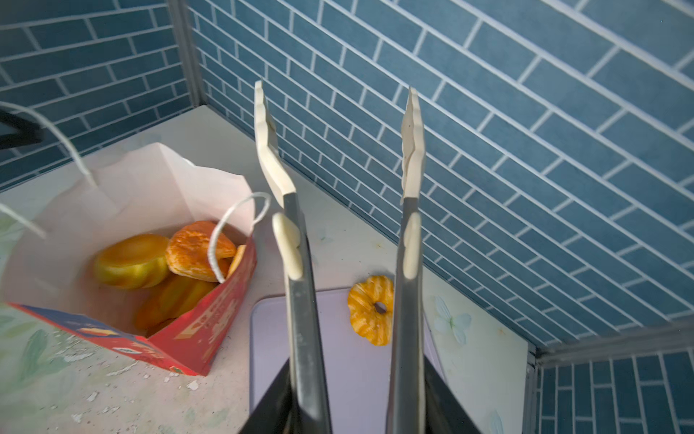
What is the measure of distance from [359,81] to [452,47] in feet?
0.58

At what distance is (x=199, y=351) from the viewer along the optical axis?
31.3 cm

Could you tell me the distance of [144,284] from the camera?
0.989ft

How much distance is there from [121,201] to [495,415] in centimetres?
75.6

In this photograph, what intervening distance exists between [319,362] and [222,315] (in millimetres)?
299

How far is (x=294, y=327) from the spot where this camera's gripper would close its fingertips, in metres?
0.04

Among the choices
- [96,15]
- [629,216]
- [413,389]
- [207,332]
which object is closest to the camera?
[413,389]

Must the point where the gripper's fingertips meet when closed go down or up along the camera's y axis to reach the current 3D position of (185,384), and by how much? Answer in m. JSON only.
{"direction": "down", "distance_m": 0.193}

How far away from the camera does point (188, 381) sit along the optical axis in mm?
406

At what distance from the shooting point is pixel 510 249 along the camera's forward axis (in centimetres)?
53.1

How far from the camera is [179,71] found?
68.4 centimetres

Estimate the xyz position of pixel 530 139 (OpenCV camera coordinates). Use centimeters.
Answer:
(28.5, -13.2, 39.3)

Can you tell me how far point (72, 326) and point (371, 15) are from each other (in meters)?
0.54

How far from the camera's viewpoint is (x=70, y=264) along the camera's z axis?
27.8cm

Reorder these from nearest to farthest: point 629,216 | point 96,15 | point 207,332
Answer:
1. point 207,332
2. point 629,216
3. point 96,15

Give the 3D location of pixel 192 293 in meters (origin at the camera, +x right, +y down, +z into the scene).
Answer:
(-0.220, 0.085, 0.336)

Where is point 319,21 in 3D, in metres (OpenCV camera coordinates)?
(-0.062, -0.360, 0.457)

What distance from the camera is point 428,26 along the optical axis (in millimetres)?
377

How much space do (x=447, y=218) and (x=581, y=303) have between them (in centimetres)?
31.9

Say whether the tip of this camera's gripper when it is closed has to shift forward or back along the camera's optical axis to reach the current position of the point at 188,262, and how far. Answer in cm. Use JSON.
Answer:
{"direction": "forward", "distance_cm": 21.1}

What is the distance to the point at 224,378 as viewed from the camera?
0.42 m

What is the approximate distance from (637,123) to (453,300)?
461mm

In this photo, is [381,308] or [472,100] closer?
[472,100]

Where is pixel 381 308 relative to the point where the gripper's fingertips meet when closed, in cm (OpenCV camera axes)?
(6.5, 12.2, 46.5)

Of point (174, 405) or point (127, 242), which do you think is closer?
point (127, 242)

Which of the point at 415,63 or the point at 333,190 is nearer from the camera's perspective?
the point at 415,63

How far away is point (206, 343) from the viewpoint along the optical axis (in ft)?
1.04
